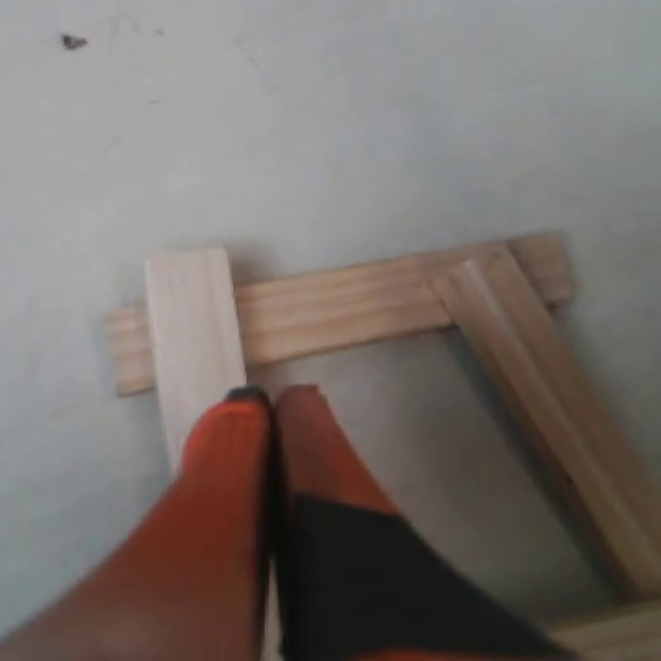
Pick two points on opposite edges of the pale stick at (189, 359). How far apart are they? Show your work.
True size ≈ 1.8 cm
Endpoints: (154, 364), (241, 352)
Size in pixels = √((241 - 154)² + (364 - 352)²) = 88 px
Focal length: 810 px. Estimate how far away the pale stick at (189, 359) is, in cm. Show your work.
Distance = focal length × true size / size in pixels = 810 × 1.8 / 88 = 16.6 cm
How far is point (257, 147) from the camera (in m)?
0.197
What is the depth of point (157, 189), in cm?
18.7
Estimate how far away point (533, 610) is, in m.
0.170
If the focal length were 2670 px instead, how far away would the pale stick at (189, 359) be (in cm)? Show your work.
Distance = focal length × true size / size in pixels = 2670 × 1.8 / 88 = 54.6 cm
